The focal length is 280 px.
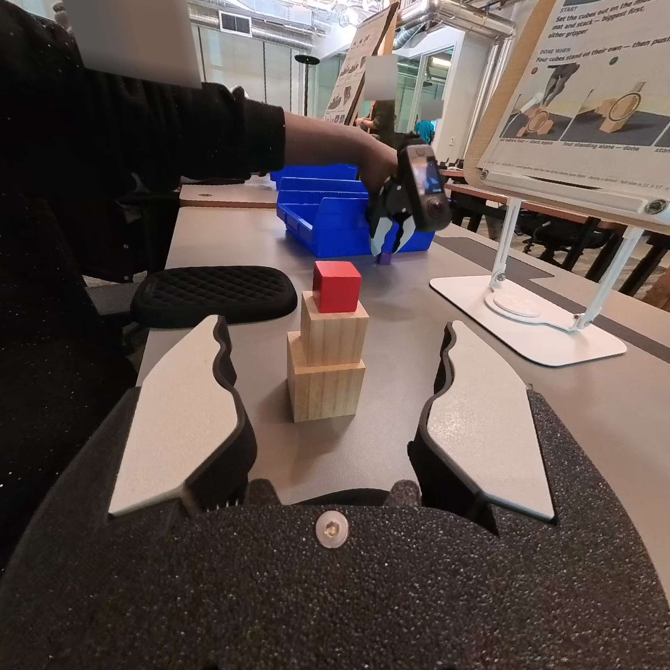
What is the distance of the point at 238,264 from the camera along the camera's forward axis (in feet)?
1.49

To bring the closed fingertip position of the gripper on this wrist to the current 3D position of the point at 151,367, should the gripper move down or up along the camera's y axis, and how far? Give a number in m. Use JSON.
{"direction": "down", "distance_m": 0.038}

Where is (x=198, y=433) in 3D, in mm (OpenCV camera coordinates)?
(-34, 24, 70)

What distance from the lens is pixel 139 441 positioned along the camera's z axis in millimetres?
68

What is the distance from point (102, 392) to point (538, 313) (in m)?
0.52

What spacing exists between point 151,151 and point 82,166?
74 millimetres

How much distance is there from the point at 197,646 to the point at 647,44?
1.579 feet

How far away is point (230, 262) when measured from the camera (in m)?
0.45

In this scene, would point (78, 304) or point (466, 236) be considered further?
point (466, 236)

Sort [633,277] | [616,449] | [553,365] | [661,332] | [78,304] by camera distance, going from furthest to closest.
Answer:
[633,277] → [661,332] → [553,365] → [78,304] → [616,449]

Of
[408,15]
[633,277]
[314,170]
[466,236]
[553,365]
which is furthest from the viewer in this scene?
[408,15]

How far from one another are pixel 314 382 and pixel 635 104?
386 mm

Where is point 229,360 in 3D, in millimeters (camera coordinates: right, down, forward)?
(-39, 9, 103)

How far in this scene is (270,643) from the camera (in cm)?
3.8

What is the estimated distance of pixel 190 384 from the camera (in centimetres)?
8.5

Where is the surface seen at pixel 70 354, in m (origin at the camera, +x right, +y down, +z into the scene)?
(-0.240, 0.018, 0.255)

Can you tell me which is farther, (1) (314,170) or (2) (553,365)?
(1) (314,170)

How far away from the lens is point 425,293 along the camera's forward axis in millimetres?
431

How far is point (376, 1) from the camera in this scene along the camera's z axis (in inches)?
167.21

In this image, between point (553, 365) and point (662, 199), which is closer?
point (662, 199)

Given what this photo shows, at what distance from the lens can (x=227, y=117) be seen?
348 millimetres

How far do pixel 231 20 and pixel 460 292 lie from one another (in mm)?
7268

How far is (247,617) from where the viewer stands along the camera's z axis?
40 mm

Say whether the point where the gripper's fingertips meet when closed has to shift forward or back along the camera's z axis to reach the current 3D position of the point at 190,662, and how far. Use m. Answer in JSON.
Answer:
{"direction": "back", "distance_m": 0.107}

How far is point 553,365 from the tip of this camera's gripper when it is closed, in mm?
290

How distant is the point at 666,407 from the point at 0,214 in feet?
1.97

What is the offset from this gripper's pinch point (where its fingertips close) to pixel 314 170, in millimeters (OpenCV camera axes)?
(-62, -489, 710)
